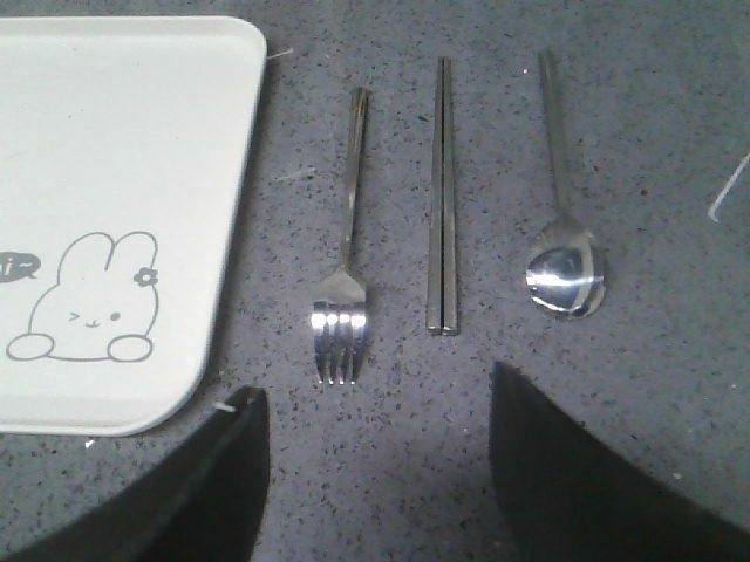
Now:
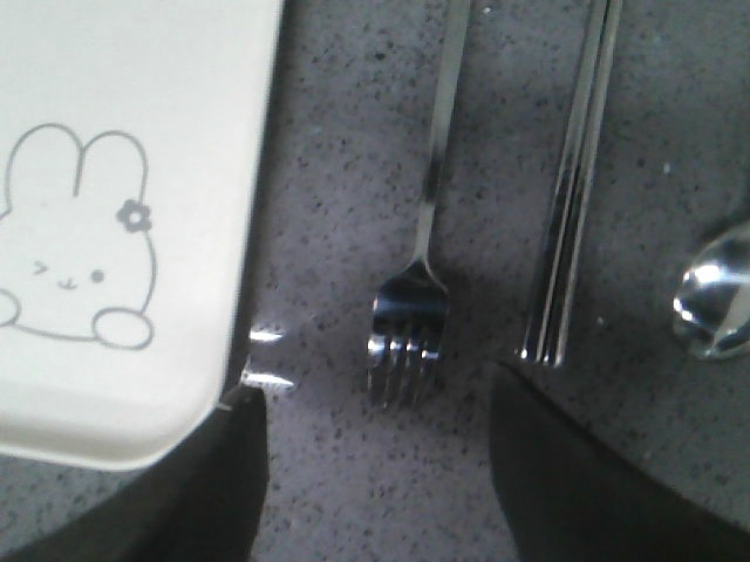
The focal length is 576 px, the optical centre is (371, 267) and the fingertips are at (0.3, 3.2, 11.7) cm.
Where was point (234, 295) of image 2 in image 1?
[212, 320]
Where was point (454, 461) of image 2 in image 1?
[391, 416]
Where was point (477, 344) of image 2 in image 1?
[396, 329]
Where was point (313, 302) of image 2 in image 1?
[272, 317]
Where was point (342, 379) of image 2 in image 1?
[297, 367]
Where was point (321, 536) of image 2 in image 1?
[286, 494]
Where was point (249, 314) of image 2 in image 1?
[224, 331]
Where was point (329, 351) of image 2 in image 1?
[286, 349]
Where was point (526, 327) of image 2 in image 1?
[429, 314]
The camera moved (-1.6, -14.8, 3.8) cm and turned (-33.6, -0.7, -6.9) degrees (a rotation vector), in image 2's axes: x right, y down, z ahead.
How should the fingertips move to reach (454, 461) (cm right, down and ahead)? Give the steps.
Match in image 1: (391, 416)
Lens distortion: small
With the camera's turn undone = (391, 416) rotated by (33.6, 0.7, 6.9) degrees = (402, 70)
Disparity in y = 70 - 461 = -391 px
Pixels from centre = 70 - 267 = -197 px
Depth = (focal length · move down - pixels from centre · move ahead) / disparity = (576 · (-14.8) - (-197) · 3.8) / (-391) = (-8524.8 - (-748.6)) / (-391) = -7776.2 / (-391) = 19.9 cm
Right of the camera = (x - centre x) · depth / focal length = (454 - 371) · 19.9 / 576 = 2.9 cm
Down from the camera = (y - centre y) · depth / focal length = (461 - 267) · 19.9 / 576 = 6.7 cm
Offset = (right, down, depth) - fingertips = (2.9, 6.7, 19.9) - (0.3, 3.2, 11.7) = (2.6, 3.5, 8.2) cm
Would closing now pinch that exact spot? no
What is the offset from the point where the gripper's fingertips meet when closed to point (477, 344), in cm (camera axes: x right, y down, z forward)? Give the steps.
Match in image 1: (396, 329)
Lens distortion: small
With the camera's turn undone = (396, 329) rotated by (33.6, 0.7, 6.9) degrees = (421, -28)
Disparity in y = -28 - 344 = -372 px
Pixels from centre = -28 - 267 = -295 px
Depth = (focal length · move down - pixels from centre · move ahead) / disparity = (576 · (-14.8) - (-295) · 3.8) / (-372) = (-8524.8 - (-1121)) / (-372) = -7403.8 / (-372) = 19.9 cm
Right of the camera = (x - centre x) · depth / focal length = (477 - 371) · 19.9 / 576 = 3.7 cm
Down from the camera = (y - centre y) · depth / focal length = (344 - 267) · 19.9 / 576 = 2.7 cm
Offset = (right, down, depth) - fingertips = (3.7, 2.7, 19.9) - (0.3, 3.2, 11.7) = (3.4, -0.5, 8.2) cm
Would closing now pinch that exact spot? no
